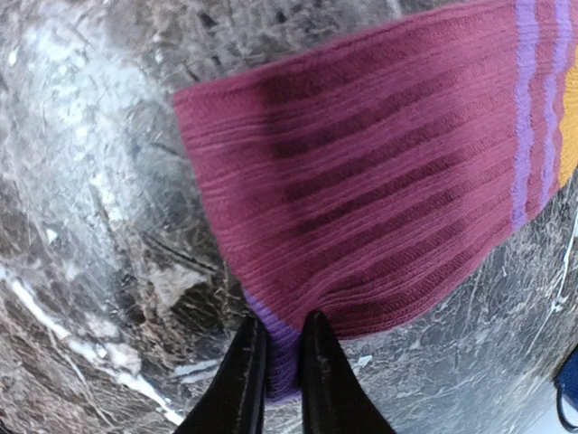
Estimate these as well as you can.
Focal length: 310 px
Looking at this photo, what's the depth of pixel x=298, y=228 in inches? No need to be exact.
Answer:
3 inches
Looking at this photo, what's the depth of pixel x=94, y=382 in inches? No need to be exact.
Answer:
3 inches
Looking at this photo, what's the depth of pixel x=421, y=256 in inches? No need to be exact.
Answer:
3 inches
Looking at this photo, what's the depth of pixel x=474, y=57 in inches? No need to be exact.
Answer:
3 inches
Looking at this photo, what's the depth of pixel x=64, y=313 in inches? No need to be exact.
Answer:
3 inches
